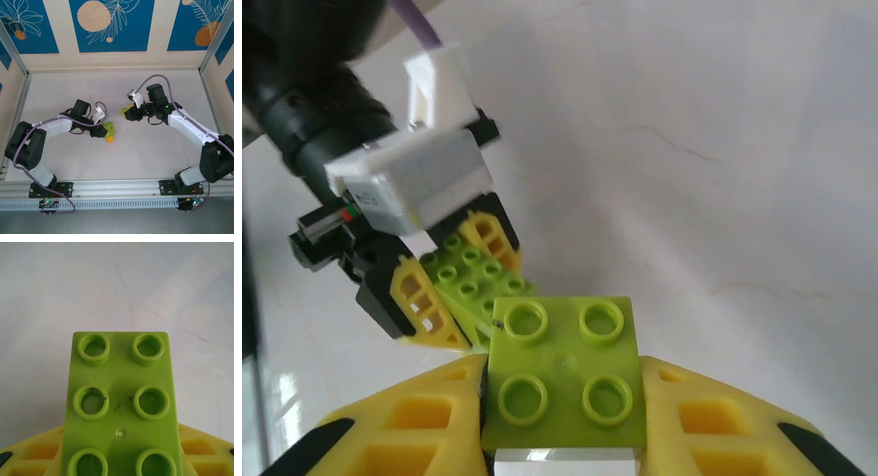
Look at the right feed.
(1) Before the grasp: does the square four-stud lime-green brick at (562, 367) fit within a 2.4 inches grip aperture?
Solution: yes
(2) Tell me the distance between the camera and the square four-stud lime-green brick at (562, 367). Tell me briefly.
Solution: Roughly 3.1 inches from the viewpoint.
